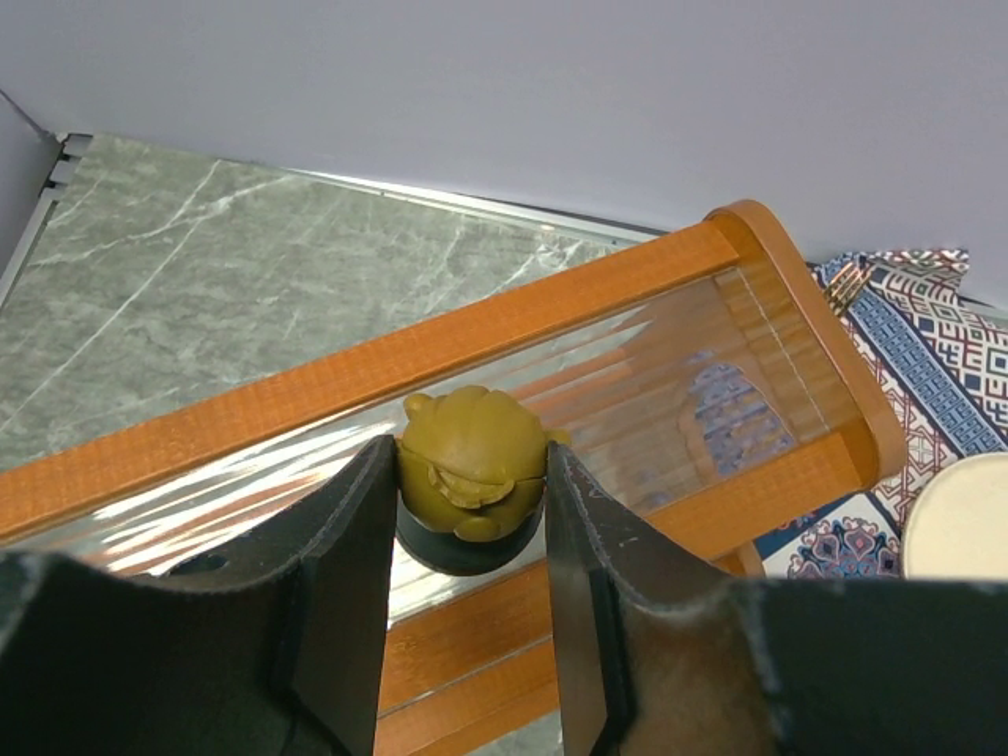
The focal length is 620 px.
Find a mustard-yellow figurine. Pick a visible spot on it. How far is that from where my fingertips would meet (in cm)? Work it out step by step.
Where the fingertips would meet: at (477, 455), depth ≈ 14.9 cm
Mustard-yellow figurine: at (474, 444), depth ≈ 14.5 cm
Ahead = object depth - fingertip depth = 14.5 - 14.9 = -0.4 cm
Right of the fingertips ≈ 0.0 cm
Down from the fingertips ≈ -0.3 cm
Distance = √(ahead² + right² + down²) = √((-0.4)² + 0.0² + (-0.3)²) = 0.5 cm
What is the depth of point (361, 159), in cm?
54.4
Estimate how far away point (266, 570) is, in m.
0.072
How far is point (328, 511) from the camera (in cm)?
9.7
